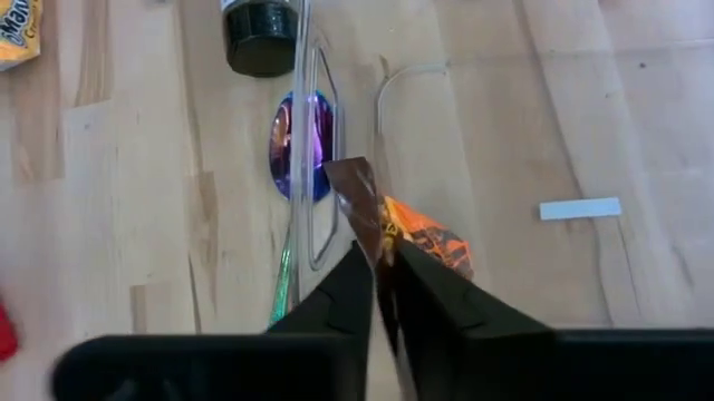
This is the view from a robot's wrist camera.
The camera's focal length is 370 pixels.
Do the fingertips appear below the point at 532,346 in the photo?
no
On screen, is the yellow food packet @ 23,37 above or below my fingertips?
above
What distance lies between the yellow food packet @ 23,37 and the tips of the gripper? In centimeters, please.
29.4 centimetres
